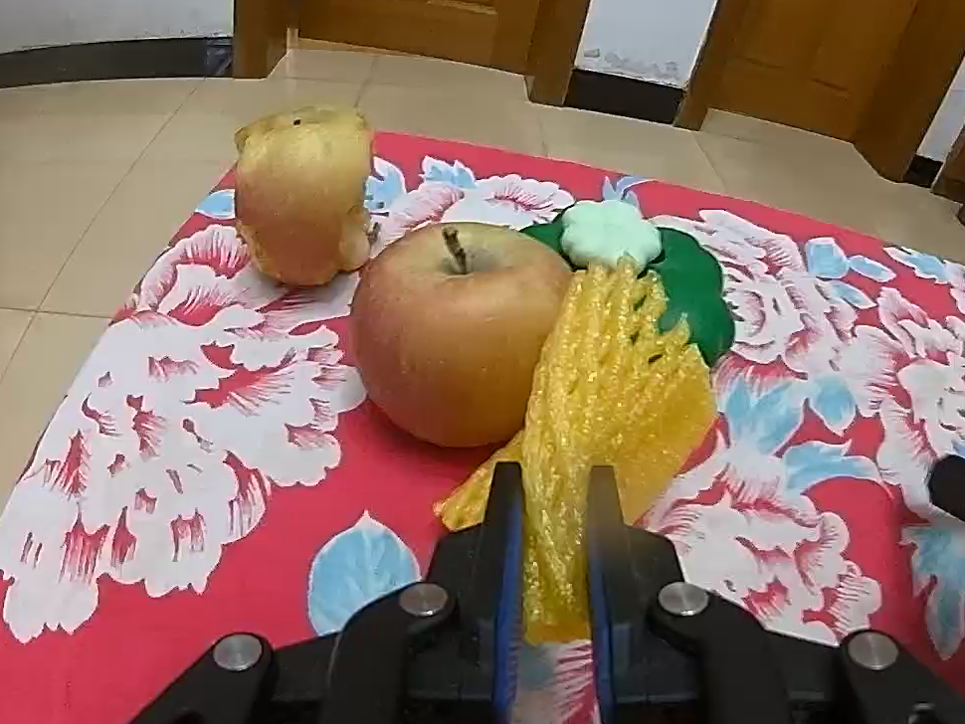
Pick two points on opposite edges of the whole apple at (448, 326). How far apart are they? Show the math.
Physical span ≈ 6.5 cm
Endpoints: (413, 433), (483, 224)
Span in the image = √((483 − 413)² + (433 − 224)²) = 220 px
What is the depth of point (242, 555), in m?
0.147
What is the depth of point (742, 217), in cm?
34.6
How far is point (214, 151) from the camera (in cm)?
122.0
